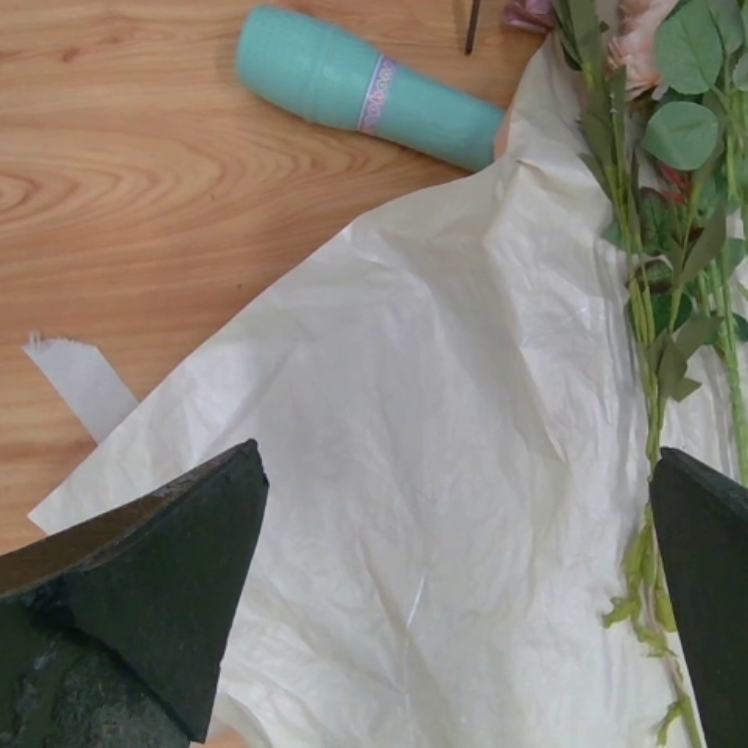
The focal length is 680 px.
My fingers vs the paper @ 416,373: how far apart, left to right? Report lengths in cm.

Looks like 1.9 cm to the left.

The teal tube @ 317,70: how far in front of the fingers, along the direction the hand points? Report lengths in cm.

21.9 cm more.

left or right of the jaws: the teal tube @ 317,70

I'd say left.

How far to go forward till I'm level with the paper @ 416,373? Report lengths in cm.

About 10.5 cm along the axis.

